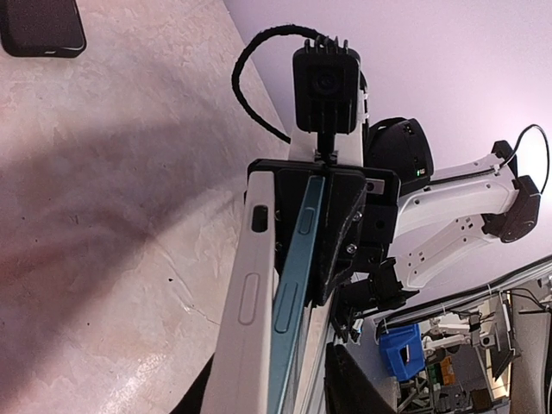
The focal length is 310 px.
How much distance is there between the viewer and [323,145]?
18.4 cm

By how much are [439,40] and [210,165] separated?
61.0 cm

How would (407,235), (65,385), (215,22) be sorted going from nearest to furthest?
(65,385), (215,22), (407,235)

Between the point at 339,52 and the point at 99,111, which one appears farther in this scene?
the point at 99,111

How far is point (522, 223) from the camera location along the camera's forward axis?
0.327 m

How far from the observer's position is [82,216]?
0.538 feet

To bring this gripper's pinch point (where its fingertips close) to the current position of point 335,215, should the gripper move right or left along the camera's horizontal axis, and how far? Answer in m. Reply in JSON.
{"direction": "right", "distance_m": 0.027}

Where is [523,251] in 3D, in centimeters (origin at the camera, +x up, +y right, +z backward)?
(-12.2, 68.5, -64.8)

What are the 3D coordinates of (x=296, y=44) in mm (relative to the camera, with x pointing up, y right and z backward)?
(382, 46, -644)

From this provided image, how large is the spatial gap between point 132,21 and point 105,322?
0.987 feet

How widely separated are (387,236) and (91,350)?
0.638 ft

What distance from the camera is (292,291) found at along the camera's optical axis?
0.260 ft

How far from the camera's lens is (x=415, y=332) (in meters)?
0.754

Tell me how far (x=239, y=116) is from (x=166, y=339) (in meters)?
0.352

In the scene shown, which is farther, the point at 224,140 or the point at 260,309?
the point at 224,140

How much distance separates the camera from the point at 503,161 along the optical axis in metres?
0.315

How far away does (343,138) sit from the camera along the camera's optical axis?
190 millimetres

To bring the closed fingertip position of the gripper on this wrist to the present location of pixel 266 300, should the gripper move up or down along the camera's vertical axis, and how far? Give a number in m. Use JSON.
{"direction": "up", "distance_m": 0.028}

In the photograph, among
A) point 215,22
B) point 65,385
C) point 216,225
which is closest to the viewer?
point 65,385

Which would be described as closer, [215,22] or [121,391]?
[121,391]

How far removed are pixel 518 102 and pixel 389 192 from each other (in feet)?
2.180

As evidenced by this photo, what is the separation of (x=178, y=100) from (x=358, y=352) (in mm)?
573

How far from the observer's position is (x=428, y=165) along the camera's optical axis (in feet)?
0.802

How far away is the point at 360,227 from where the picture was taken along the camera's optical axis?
17.6 centimetres

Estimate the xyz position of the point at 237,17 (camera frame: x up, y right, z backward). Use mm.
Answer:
(487, -101, -674)

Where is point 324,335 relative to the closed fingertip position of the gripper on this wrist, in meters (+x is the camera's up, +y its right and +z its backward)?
(-0.153, 0.075, -0.359)

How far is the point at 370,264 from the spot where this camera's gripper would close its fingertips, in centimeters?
11.6
